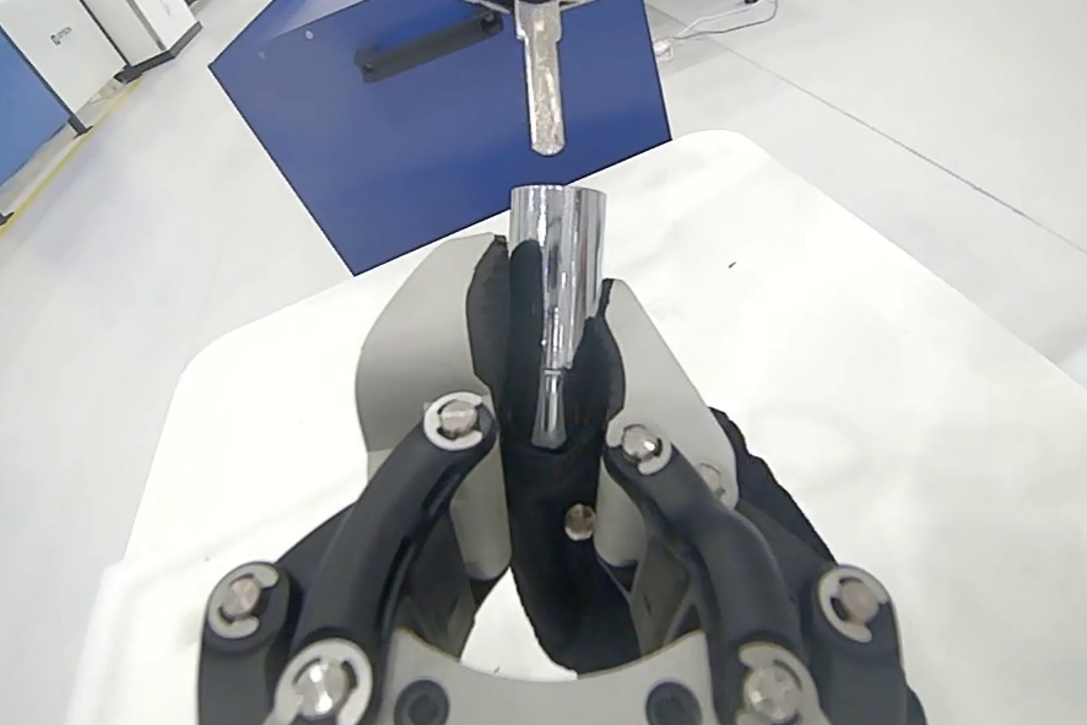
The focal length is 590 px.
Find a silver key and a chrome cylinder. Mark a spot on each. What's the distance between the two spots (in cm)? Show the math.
Silver key: pixel (545, 86), depth ≈ 13.8 cm
Chrome cylinder: pixel (555, 277), depth ≈ 10.8 cm
Gap in the image plane ≈ 4.6 cm
Depth gap = 13.8 - 10.8 = 3.0 cm
Total distance = √(gap in the image plane² + depth gap²) = √(4.6² + 3.0²) = 5.5 cm
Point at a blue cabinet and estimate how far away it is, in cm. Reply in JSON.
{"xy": [382, 58], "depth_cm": 53.3}
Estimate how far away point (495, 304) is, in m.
0.108
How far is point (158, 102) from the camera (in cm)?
425.0
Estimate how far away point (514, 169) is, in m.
0.640
